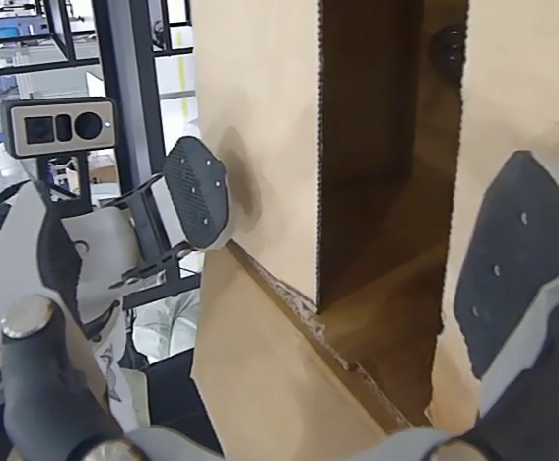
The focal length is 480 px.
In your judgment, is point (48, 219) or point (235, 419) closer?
point (48, 219)

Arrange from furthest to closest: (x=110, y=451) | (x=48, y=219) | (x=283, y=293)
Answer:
(x=283, y=293), (x=48, y=219), (x=110, y=451)

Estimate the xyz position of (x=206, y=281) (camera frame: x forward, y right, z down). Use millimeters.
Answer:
(331, -49, 36)

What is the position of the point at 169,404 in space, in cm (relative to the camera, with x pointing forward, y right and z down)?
(94.2, -19.8, 31.2)

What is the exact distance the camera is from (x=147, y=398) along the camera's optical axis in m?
0.938

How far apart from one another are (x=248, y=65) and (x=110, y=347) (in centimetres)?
23.7

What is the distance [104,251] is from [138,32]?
17.19 inches

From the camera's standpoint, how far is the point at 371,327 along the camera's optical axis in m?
0.224

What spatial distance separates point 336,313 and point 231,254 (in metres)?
0.088

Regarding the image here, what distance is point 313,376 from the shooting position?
0.226 metres

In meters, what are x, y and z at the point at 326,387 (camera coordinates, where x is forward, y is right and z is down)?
(0.216, 0.020, 0.067)

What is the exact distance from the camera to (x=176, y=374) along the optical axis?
0.991 m

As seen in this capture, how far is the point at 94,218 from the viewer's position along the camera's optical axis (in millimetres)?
269

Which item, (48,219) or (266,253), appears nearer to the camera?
(48,219)

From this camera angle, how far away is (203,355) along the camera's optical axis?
0.351m

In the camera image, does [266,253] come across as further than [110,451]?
Yes

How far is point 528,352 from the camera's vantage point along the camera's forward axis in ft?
0.249

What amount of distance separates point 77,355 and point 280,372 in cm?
18.1

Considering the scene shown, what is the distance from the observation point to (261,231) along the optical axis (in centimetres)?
25.5

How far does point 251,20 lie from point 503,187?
144mm

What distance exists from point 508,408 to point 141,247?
0.226m

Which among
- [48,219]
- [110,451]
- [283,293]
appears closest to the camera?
[110,451]

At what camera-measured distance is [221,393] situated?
0.328 m
